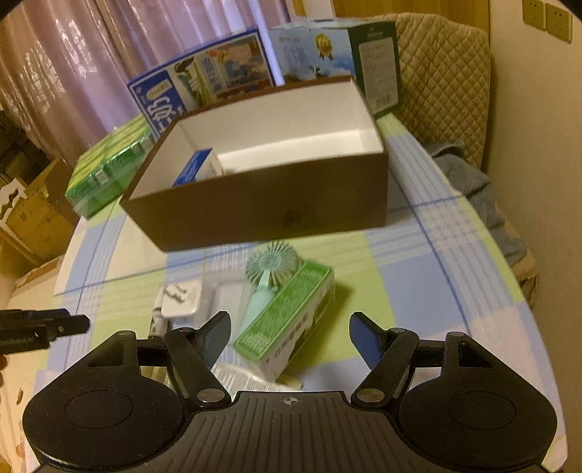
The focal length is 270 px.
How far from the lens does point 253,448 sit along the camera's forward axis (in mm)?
41

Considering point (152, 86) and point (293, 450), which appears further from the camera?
point (152, 86)

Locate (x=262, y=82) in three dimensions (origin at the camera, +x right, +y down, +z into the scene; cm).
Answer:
(-5.5, -32.8, 45.2)

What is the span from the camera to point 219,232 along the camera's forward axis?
358mm

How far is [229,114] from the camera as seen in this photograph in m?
0.450

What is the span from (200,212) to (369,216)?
0.207 m

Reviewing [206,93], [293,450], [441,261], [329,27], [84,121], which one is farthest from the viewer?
[84,121]

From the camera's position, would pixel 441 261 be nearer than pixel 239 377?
No

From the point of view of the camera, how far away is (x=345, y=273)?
0.313 metres

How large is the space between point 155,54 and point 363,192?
56.18 inches

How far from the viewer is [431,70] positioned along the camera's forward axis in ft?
1.695

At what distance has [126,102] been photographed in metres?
1.185

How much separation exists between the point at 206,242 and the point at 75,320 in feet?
0.717

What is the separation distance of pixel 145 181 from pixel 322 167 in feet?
0.911

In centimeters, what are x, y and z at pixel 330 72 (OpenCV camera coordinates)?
(7.6, -34.2, 43.5)

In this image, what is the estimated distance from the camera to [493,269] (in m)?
0.259

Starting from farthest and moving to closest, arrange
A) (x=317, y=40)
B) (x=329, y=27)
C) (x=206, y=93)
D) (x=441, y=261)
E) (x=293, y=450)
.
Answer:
(x=206, y=93) > (x=317, y=40) > (x=329, y=27) > (x=441, y=261) > (x=293, y=450)

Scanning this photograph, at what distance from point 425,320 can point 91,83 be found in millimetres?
1802

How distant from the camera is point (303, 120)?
45.9cm

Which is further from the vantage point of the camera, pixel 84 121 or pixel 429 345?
pixel 84 121

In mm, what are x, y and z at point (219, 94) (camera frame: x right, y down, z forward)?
(-141, -310, 460)

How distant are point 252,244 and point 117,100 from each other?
1501mm

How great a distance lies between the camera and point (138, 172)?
35.2 centimetres
